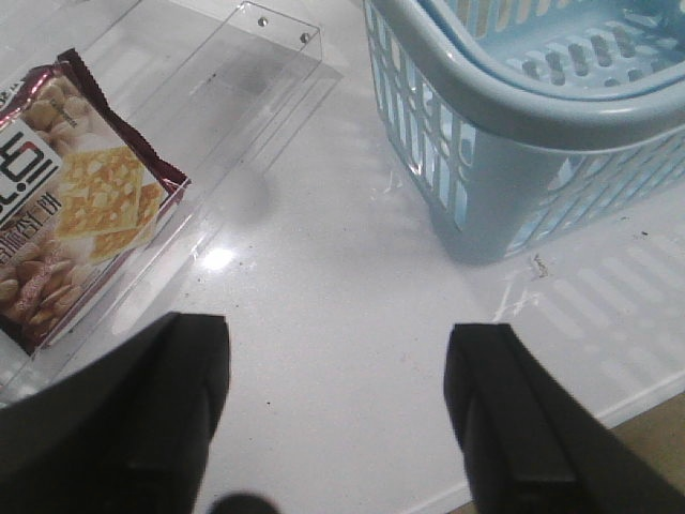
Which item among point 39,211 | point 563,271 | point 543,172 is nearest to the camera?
point 543,172

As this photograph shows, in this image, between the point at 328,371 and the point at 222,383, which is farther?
the point at 328,371

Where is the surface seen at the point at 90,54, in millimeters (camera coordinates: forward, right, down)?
(492, -235, -166)

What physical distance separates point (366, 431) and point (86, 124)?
0.801 ft

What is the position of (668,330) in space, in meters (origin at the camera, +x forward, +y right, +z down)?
(0.328, 0.201, 0.060)

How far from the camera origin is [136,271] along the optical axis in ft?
1.213

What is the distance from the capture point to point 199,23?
502mm

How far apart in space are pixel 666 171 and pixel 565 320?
0.365 feet

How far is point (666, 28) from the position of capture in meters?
0.435

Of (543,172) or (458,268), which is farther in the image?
(458,268)

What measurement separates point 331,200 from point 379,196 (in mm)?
36

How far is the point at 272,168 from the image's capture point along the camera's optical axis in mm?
411

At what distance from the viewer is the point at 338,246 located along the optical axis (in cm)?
37.3

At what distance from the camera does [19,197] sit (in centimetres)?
29.0

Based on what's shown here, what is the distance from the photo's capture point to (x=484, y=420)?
0.086m

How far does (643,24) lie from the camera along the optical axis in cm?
44.5

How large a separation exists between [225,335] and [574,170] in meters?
0.216

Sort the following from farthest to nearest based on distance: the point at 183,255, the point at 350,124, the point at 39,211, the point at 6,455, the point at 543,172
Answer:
the point at 350,124 > the point at 183,255 > the point at 39,211 > the point at 543,172 > the point at 6,455

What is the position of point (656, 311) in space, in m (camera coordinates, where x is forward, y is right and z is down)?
(0.334, 0.198, 0.049)

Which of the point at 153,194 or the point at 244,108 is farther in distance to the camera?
the point at 244,108

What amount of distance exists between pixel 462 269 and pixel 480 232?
0.153ft

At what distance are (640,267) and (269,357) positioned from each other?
9.87 inches

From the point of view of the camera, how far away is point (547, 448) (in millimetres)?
76
